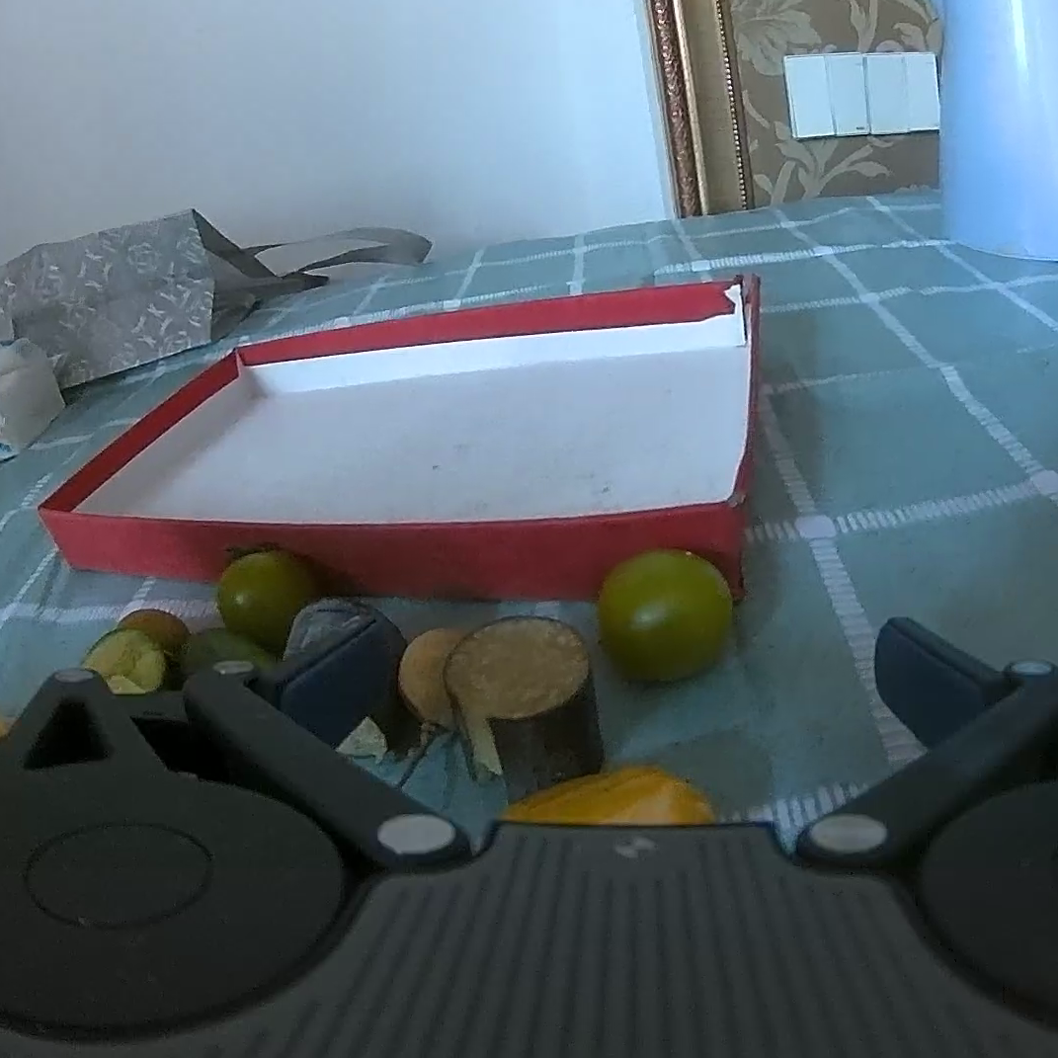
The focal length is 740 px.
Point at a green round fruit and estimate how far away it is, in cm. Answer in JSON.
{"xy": [667, 600], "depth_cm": 17.9}
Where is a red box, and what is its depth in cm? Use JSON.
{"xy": [629, 394], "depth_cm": 34.2}
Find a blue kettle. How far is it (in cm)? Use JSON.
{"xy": [1040, 162], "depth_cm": 43.7}
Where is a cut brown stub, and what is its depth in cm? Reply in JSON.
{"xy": [519, 680], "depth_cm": 15.7}
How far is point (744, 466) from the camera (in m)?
0.218
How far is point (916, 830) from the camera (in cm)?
5.7
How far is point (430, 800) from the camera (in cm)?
16.4
